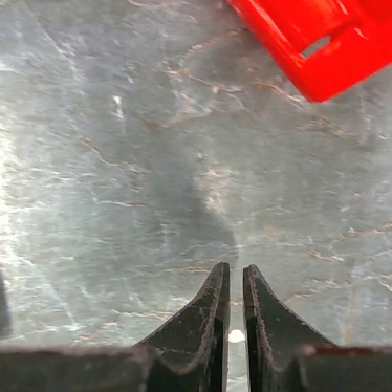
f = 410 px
gap fingertips the red bin at [327, 17] (cm): 8.8
